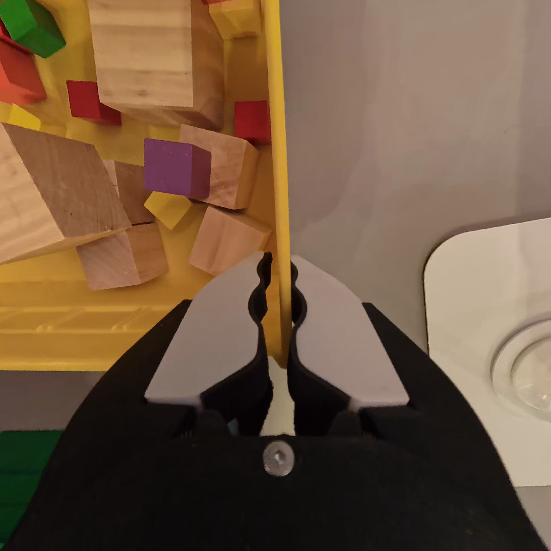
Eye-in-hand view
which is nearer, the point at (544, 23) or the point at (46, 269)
the point at (544, 23)
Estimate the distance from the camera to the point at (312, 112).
17.7 centimetres
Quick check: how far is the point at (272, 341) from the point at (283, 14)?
19.8 centimetres
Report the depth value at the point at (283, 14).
16.6 centimetres
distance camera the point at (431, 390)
6.5 centimetres
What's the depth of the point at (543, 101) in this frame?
16.0 centimetres
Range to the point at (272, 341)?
12.7 centimetres
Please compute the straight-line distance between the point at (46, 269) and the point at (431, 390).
26.7 centimetres
